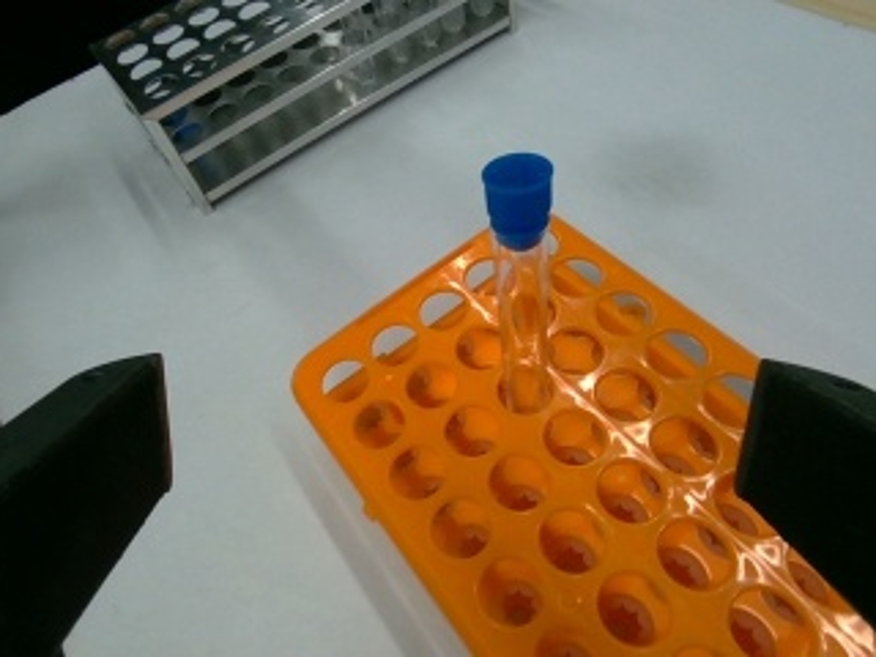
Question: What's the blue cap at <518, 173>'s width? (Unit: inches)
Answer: 0.5 inches

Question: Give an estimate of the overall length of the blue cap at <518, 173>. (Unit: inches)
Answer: 0.9 inches

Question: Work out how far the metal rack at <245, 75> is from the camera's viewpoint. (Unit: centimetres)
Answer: 33.6 centimetres

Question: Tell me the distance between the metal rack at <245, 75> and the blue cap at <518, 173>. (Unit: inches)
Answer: 10.0 inches

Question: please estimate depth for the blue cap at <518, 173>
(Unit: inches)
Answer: 5.4 inches

